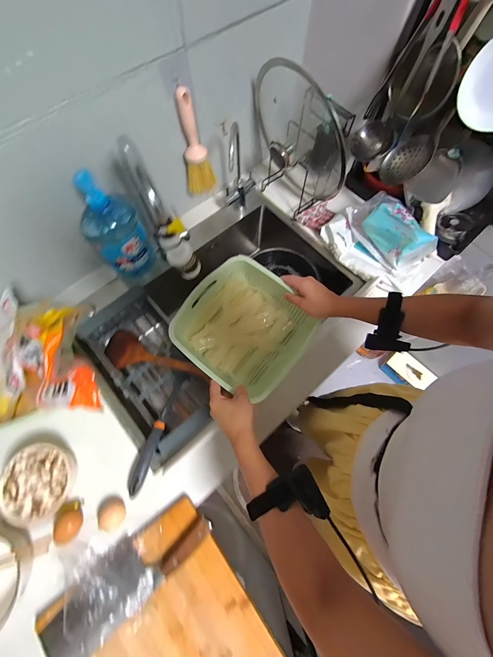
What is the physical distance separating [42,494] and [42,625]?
20.9cm

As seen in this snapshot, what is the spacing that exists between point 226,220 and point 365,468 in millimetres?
766

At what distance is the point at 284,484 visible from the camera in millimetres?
384

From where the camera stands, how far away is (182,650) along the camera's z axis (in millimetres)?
447

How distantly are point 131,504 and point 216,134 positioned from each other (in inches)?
33.19

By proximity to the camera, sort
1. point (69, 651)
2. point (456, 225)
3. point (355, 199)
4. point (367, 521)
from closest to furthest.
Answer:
point (367, 521) → point (69, 651) → point (456, 225) → point (355, 199)

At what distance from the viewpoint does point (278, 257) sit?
2.893 ft

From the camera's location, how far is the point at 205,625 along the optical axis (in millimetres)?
460

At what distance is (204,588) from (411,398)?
48.0cm

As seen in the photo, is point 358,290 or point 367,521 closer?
point 367,521

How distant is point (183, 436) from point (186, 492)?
4.19 inches

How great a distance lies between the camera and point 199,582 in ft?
1.564

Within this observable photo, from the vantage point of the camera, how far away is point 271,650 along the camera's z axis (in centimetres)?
45.0

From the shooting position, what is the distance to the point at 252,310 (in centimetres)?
61.9

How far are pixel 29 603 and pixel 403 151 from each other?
1.174 metres

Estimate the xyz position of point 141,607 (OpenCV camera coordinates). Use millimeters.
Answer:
(-177, 469, 460)

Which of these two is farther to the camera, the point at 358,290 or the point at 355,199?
the point at 355,199

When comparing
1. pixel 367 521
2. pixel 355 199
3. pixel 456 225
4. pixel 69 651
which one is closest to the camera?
pixel 367 521

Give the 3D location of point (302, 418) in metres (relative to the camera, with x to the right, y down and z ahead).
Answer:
(0.140, 0.226, 0.686)

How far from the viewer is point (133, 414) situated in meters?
0.608

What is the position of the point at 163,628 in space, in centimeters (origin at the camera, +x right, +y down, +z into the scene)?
(-13.9, 50.1, 45.7)

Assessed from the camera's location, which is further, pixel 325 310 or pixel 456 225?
pixel 456 225

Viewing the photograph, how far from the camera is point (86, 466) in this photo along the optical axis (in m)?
0.591
